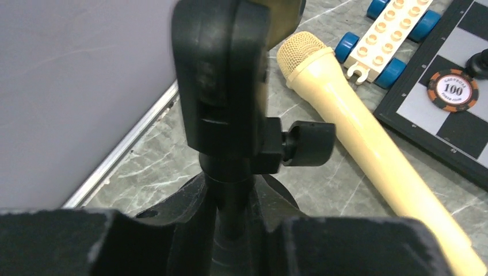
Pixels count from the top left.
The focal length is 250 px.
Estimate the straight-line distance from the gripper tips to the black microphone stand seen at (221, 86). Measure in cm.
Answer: 8.7 centimetres.
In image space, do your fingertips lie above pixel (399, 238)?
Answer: Yes.
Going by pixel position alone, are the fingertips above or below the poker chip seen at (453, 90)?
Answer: Below.
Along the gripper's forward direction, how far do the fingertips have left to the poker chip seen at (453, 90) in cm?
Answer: 8.9 centimetres.
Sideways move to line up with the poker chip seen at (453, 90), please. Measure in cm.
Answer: Right 18.7 centimetres.
